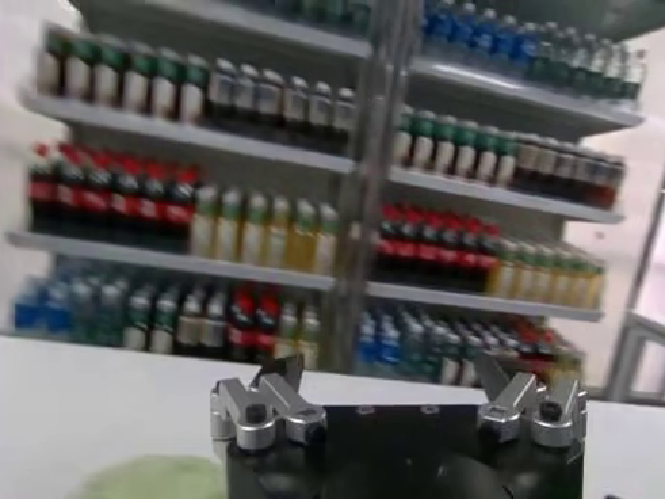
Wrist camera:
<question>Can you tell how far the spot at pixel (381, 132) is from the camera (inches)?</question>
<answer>Approximately 47.9 in.</answer>
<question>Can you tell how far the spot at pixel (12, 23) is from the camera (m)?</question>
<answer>Approximately 1.206 m.</answer>
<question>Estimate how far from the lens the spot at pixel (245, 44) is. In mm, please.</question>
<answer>1403 mm.</answer>
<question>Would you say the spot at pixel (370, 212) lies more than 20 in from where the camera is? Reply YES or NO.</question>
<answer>YES</answer>
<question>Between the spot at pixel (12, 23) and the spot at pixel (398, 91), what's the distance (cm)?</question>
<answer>Estimated: 101.2 cm.</answer>
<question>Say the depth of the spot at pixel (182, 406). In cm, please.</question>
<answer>The camera is 45.9 cm from the spot at pixel (182, 406).</answer>
